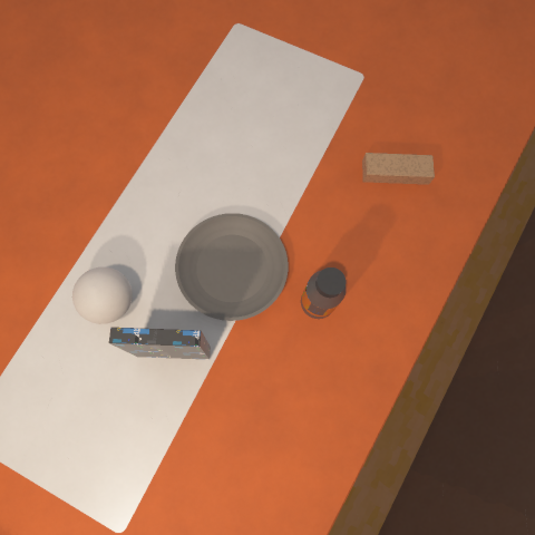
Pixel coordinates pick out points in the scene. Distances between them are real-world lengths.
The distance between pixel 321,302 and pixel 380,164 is 9 inches.
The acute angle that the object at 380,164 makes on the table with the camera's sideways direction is 2 degrees.
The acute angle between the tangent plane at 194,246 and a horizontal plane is 26 degrees.
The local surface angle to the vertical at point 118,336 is 90 degrees.
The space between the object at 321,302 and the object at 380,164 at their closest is 6 inches.
